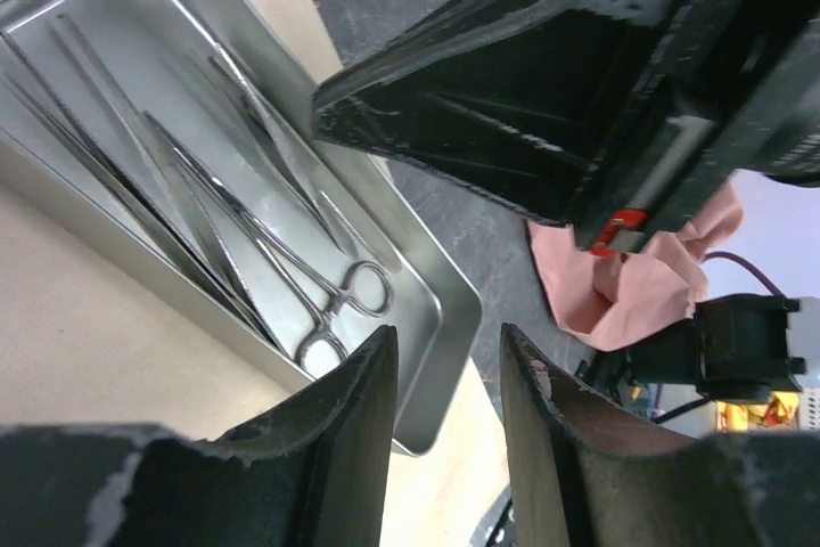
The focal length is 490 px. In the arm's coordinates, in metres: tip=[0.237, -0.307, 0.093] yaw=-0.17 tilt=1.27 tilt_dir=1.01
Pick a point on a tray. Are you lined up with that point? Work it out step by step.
Tray: pixel (139, 31)
Going straight down, the gripper lands at: (294, 346)
Gap right in the image ~ -0.070 m
Gap up in the image ~ 0.102 m
Image right, in the arm's axes = (cos(yaw), sin(yaw)) = (cos(-0.17), sin(-0.17)) = (0.986, -0.169)
Image up, in the arm's axes = (-sin(yaw), cos(yaw)) = (0.169, 0.986)
Move = gap right * image right + gap up * image up = -0.070 * (0.986, -0.169) + 0.102 * (0.169, 0.986) = (-0.052, 0.112) m
Goal = tip + move = (0.237, -0.307) + (-0.052, 0.112) = (0.185, -0.195) m
Distance to move = sqrt((-0.052)**2 + 0.112**2) = 0.123 m
Lined up (within 0.02 m)? 0.123 >= 0.02, so no
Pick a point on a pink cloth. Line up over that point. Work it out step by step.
Pink cloth: pixel (618, 296)
Going straight down, the gripper lands at: (294, 346)
Gap right in the image ~ 0.279 m
Gap up in the image ~ 0.051 m
Image right, in the arm's axes = (cos(yaw), sin(yaw)) = (cos(-0.17), sin(-0.17)) = (0.986, -0.169)
Image up, in the arm's axes = (-sin(yaw), cos(yaw)) = (0.169, 0.986)
Move = gap right * image right + gap up * image up = 0.279 * (0.986, -0.169) + 0.051 * (0.169, 0.986) = (0.284, 0.003) m
Goal = tip + move = (0.237, -0.307) + (0.284, 0.003) = (0.521, -0.304) m
Distance to move = sqrt(0.284**2 + 0.003**2) = 0.284 m
Lined up to begin with (within 0.02 m)? 0.284 >= 0.02, so no
